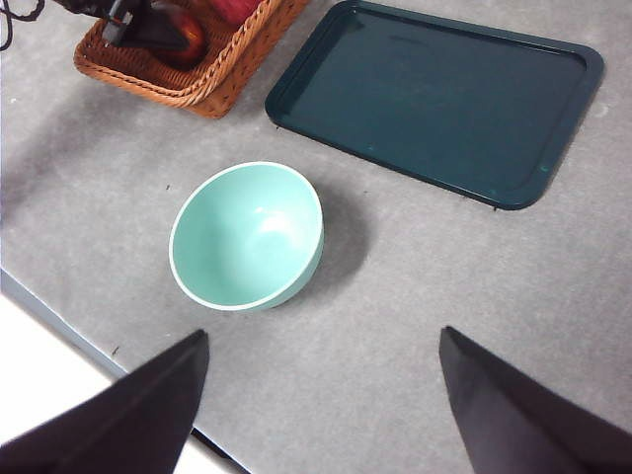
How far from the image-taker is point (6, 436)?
0.369m

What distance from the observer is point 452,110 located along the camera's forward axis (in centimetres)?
38.5

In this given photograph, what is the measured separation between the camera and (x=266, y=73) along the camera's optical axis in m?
0.469

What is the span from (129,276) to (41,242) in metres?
0.121

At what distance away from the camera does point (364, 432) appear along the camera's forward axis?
0.302 meters

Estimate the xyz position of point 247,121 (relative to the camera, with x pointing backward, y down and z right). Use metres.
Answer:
(-0.448, -0.114, -0.077)

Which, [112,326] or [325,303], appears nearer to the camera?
[325,303]

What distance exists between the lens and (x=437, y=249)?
1.119 feet

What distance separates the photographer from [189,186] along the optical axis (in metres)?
0.433

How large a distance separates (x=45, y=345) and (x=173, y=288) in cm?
12.7

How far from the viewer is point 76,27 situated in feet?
1.968

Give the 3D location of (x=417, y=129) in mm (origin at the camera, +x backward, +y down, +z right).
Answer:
(-387, -92, 81)

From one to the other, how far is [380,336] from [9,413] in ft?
1.064

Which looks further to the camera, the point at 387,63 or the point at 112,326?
the point at 387,63

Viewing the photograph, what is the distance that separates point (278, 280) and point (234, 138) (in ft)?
0.549

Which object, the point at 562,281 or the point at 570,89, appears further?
the point at 570,89

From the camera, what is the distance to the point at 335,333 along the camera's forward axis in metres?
0.336
